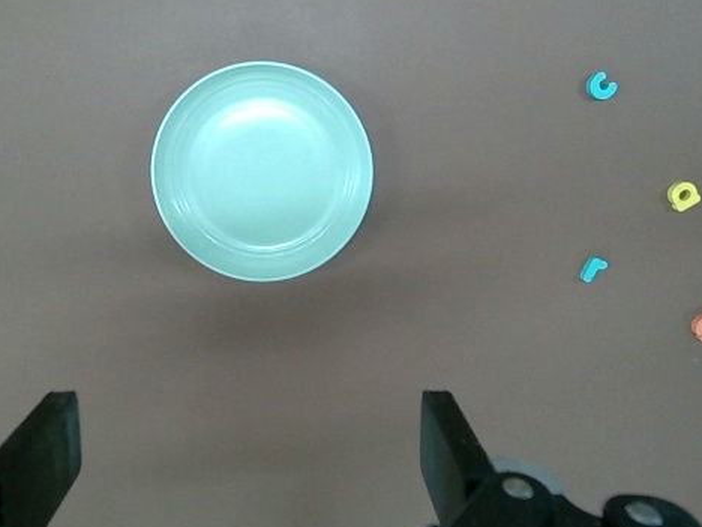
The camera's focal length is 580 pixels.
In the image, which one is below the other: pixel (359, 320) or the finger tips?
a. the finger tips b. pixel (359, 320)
a.
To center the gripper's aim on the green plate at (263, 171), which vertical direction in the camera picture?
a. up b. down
a.
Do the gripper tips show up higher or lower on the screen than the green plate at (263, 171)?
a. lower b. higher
a.
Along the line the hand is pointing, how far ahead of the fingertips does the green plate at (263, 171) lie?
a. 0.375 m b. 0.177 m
a.
